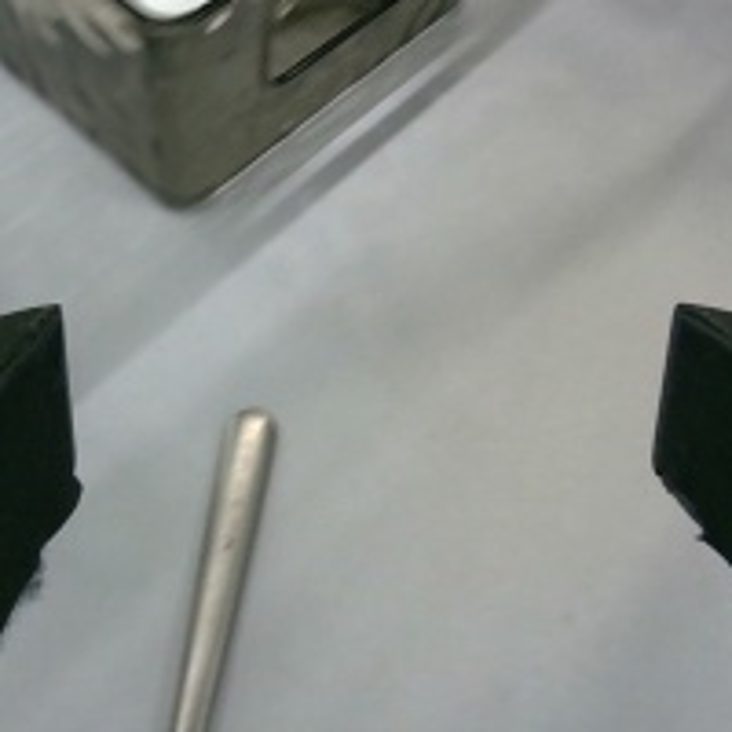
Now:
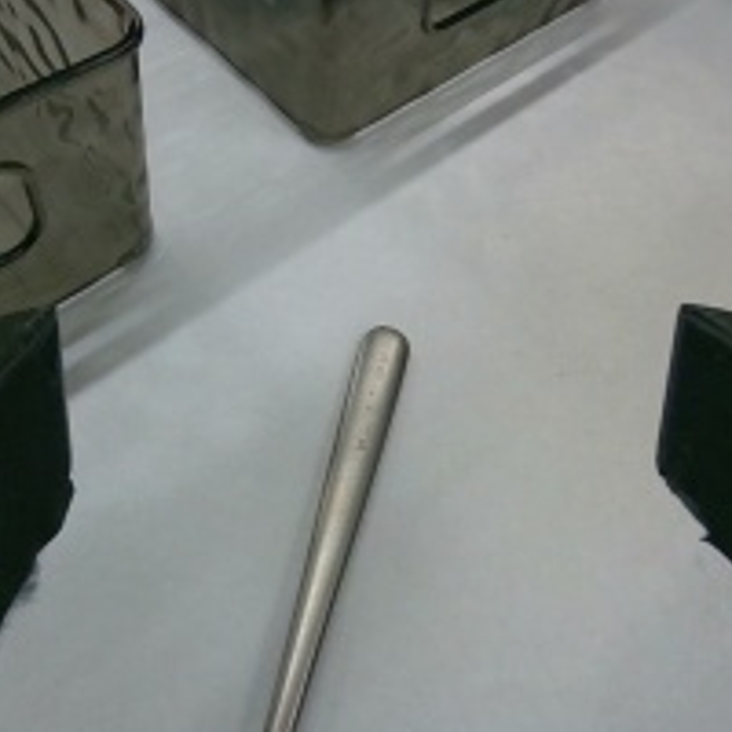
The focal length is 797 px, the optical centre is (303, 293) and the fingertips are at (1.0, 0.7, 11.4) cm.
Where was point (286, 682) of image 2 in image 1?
out of view
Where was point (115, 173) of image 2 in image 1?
out of view
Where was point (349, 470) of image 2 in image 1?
[217, 574]
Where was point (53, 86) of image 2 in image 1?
out of view
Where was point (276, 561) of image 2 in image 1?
[150, 677]
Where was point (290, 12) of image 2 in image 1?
[119, 85]
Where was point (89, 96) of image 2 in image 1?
out of view
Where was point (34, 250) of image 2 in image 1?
out of view
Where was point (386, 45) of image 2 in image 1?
[225, 107]
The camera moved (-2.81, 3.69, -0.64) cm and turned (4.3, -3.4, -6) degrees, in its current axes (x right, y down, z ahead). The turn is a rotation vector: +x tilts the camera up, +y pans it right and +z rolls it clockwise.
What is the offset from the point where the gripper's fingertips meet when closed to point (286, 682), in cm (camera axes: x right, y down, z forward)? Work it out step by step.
In image 1: out of view, so can't triangulate
Depth by eye ≈ 16.9 cm
Right of the camera = (x - centre x) × depth / focal length = (286 - 303) × 16.9 / 797 = -0.4 cm
Down from the camera = (y - centre y) × depth / focal length = (682 - 293) × 16.9 / 797 = 8.2 cm
From the fingertips = (right, down, depth) - fingertips = (-0.4, 8.2, 16.9) - (1.0, 0.7, 11.4) = (-1.4, 7.5, 5.5) cm
If I closed now, would that point be between the fingertips? no
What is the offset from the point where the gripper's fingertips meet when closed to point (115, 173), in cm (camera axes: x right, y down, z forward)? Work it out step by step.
In image 1: out of view, so can't triangulate
Depth by eye ≈ 19.2 cm
Right of the camera = (x - centre x) × depth / focal length = (115 - 303) × 19.2 / 797 = -4.5 cm
Down from the camera = (y - centre y) × depth / focal length = (173 - 293) × 19.2 / 797 = -2.9 cm
From the fingertips = (right, down, depth) - fingertips = (-4.5, -2.9, 19.2) - (1.0, 0.7, 11.4) = (-5.5, -3.6, 7.8) cm
If I closed now, would that point be between the fingertips? no
